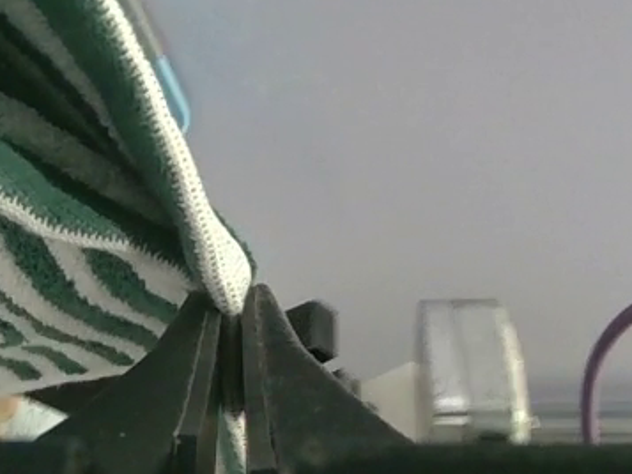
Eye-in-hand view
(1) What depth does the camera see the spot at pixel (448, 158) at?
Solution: 65.2 cm.
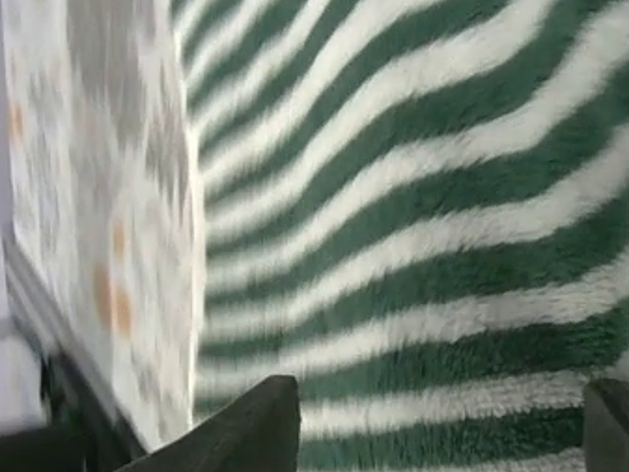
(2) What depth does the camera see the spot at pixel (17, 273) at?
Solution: 71.6 cm.
